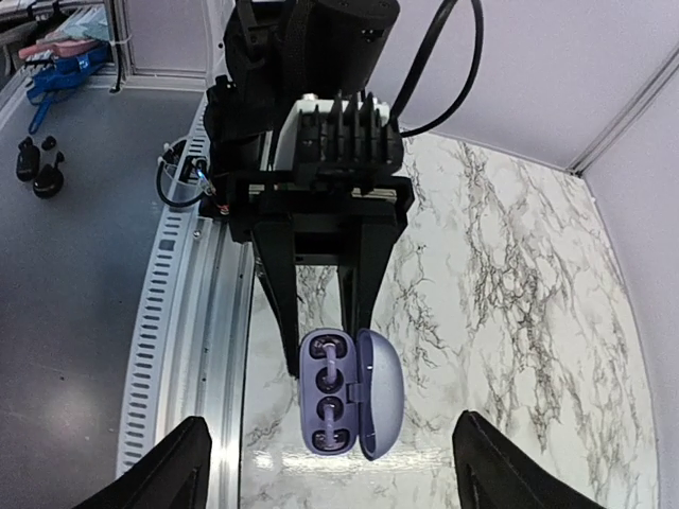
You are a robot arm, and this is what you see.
Prompt: How wide should I open the fingers to get around the lid seen at (380, 373)? Use cm. Answer in a sentence.
Response: Measured across, the lid seen at (380, 373) comes to 1.8 cm.

Prompt: Tell me the distance between the camera and the lid seen at (380, 373). Use cm. Answer in a sentence.
Response: The distance from the camera to the lid seen at (380, 373) is 15.0 cm.

